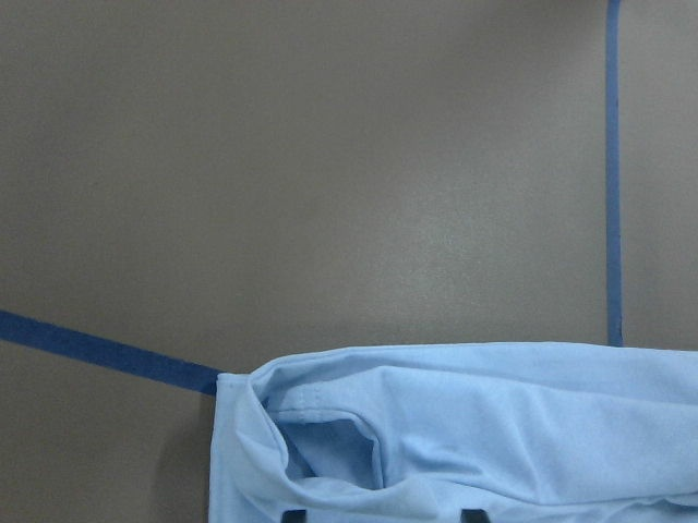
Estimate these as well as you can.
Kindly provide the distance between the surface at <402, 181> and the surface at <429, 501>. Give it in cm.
14.9
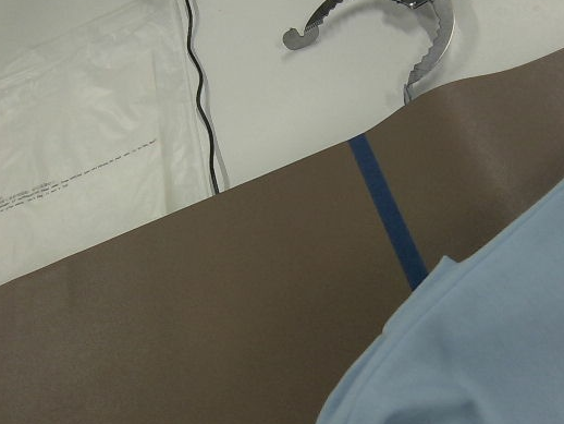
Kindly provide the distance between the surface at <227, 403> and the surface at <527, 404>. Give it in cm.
13.1
